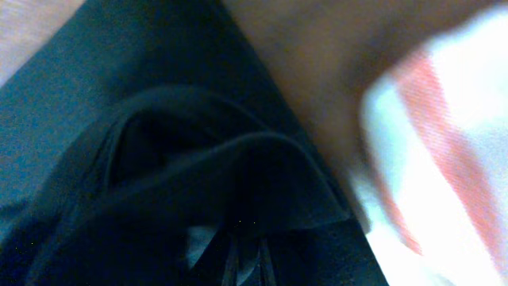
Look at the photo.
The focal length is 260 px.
### In this camera frame, is the black cloth @ column 194, row 163 above or below where the gripper is pointing, i.e. should it move up or down?
Up.

### gripper has to go left to reach the black cloth @ column 194, row 163? (yes/no)
Yes.

### After a 2 centimetres push forward along its pointing axis, is the end effector still shy of the black cloth @ column 194, row 163? (yes/no)
No.

